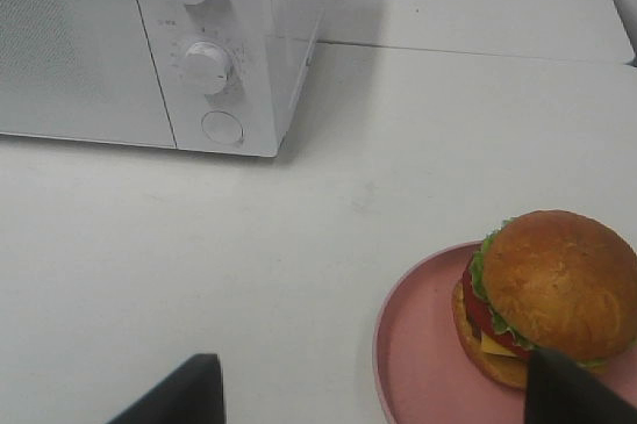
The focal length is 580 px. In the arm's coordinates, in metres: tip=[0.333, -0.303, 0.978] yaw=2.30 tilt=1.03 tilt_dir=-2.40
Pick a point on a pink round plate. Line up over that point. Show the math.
Pink round plate: pixel (442, 389)
Going straight down, the gripper lands: below the image
Offset right in the image ≈ 0.046 m
Offset up in the image ≈ 0.107 m
Image right, in the arm's axes = (cos(yaw), sin(yaw)) = (cos(2.30), sin(2.30)) = (-0.666, 0.746)
Image up, in the arm's axes = (-sin(yaw), cos(yaw)) = (-0.746, -0.666)
Move = offset right * image right + offset up * image up = 0.046 * (-0.666, 0.746) + 0.107 * (-0.746, -0.666) = (-0.110, -0.037) m
Target = tip + move = (0.333, -0.303) + (-0.110, -0.037) = (0.223, -0.340) m
Length of the move = sqrt((-0.110)^2 + (-0.037)^2) = 0.116 m
Lined up before moving (within 0.02 m)? 0.116 >= 0.02, so no
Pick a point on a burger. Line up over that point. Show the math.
Burger: pixel (557, 297)
Going straight down, the gripper lands: below the image
Offset right in the image ≈ 0.106 m
Offset up in the image ≈ 0.128 m
Image right, in the arm's axes = (cos(yaw), sin(yaw)) = (cos(2.30), sin(2.30)) = (-0.666, 0.746)
Image up, in the arm's axes = (-sin(yaw), cos(yaw)) = (-0.746, -0.666)
Move = offset right * image right + offset up * image up = 0.106 * (-0.666, 0.746) + 0.128 * (-0.746, -0.666) = (-0.166, -0.006) m
Target = tip + move = (0.333, -0.303) + (-0.166, -0.006) = (0.167, -0.309) m
Length of the move = sqrt((-0.166)^2 + (-0.006)^2) = 0.166 m
Lined up before moving (within 0.02 m)? 0.166 >= 0.02, so no
